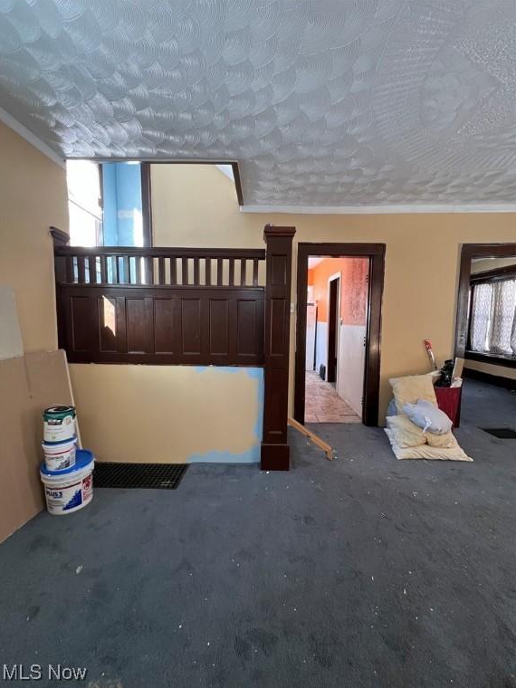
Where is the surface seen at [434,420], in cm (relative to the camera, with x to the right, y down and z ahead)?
(156, 68, 238)

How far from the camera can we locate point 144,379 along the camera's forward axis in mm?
2217

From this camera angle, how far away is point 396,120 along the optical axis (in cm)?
164

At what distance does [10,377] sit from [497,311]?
715 centimetres

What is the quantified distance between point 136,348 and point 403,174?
2663 millimetres

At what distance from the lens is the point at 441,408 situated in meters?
2.85

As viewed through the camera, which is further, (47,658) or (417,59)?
(417,59)

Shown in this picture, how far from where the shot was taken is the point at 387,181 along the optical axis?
7.82ft

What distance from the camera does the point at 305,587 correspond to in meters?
1.23

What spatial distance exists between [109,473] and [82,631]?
1157 millimetres

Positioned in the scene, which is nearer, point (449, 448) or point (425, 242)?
point (449, 448)

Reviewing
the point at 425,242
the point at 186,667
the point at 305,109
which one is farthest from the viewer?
the point at 425,242

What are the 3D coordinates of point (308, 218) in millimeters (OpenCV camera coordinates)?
(547, -1370, 2940)

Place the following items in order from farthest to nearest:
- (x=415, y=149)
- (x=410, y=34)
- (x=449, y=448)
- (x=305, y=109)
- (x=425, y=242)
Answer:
1. (x=425, y=242)
2. (x=449, y=448)
3. (x=415, y=149)
4. (x=305, y=109)
5. (x=410, y=34)

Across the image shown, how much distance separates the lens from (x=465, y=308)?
9.85ft

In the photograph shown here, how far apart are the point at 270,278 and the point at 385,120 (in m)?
1.18

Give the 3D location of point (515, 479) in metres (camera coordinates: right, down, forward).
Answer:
(2.02, 1.06, 2.10)

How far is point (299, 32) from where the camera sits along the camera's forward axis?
115cm

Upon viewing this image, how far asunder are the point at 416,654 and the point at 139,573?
3.93 feet

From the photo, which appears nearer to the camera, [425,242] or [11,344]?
[11,344]

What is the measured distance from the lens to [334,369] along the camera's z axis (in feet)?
17.1

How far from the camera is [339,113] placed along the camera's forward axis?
5.23 ft

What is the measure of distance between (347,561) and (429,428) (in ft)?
5.05
